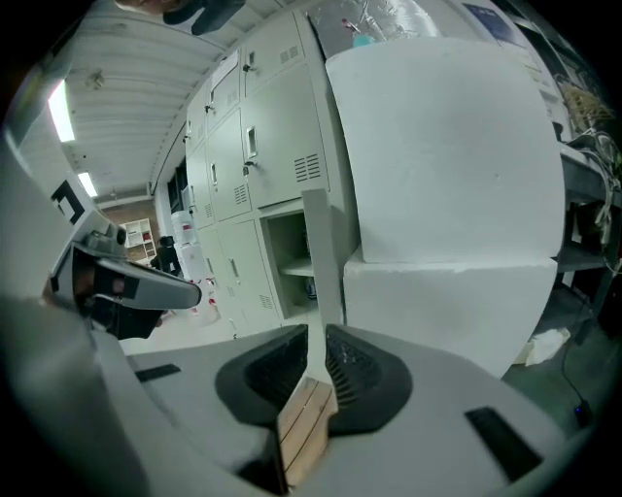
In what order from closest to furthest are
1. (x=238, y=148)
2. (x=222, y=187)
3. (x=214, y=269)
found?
(x=238, y=148), (x=222, y=187), (x=214, y=269)

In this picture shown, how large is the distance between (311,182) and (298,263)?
330mm

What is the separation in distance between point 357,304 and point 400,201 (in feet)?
0.736

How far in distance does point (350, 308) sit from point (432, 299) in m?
0.170

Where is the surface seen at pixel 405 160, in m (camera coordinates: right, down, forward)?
(0.167, -0.162, 0.212)

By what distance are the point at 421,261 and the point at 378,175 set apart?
0.183 metres

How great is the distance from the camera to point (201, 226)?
69.4 cm

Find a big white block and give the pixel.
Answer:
[447, 175]

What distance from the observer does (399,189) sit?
23.3 cm

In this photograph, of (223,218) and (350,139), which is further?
(223,218)

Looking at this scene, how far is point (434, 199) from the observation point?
20.8 centimetres

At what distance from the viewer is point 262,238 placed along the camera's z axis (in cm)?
48.3

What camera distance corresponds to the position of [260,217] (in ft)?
1.528

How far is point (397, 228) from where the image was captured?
0.254 metres

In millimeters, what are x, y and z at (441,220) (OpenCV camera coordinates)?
(232, -55, 211)

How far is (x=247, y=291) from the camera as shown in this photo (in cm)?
64.5

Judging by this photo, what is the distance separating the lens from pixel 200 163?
57.0cm

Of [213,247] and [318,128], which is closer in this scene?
[318,128]
